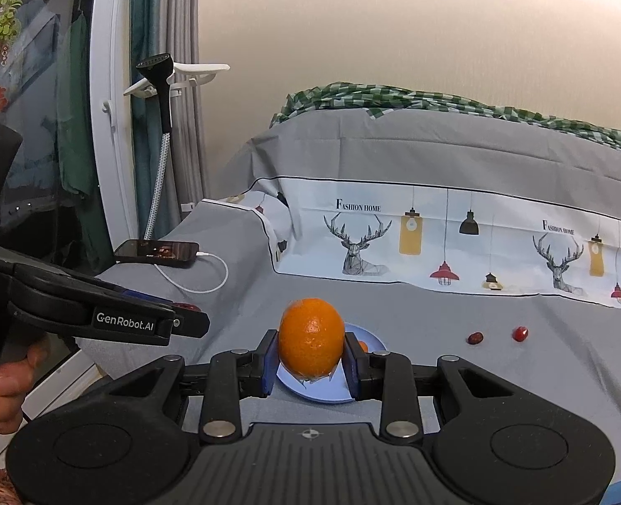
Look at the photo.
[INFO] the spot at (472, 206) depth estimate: 0.77 m.
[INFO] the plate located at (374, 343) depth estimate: 0.53 m.
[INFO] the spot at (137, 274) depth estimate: 0.48 m.
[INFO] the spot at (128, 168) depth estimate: 1.06 m.
